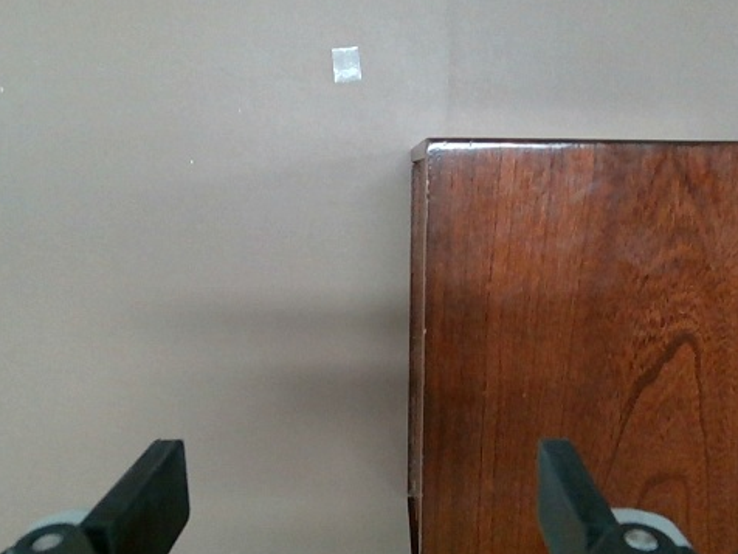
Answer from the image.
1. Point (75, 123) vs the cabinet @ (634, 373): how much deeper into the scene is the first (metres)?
approximately 0.184 m
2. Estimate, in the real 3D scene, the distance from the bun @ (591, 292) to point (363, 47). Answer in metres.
No bun in view, so I can't say.
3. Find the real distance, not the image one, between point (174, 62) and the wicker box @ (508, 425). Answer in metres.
I can't find the wicker box in this picture.
